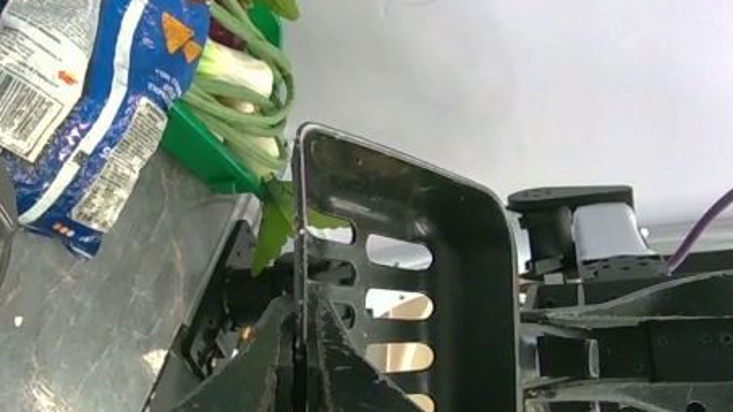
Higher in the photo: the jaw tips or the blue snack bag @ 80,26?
The blue snack bag @ 80,26 is higher in the photo.
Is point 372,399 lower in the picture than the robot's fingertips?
Yes.
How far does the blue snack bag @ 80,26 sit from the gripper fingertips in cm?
Close to 32 cm.
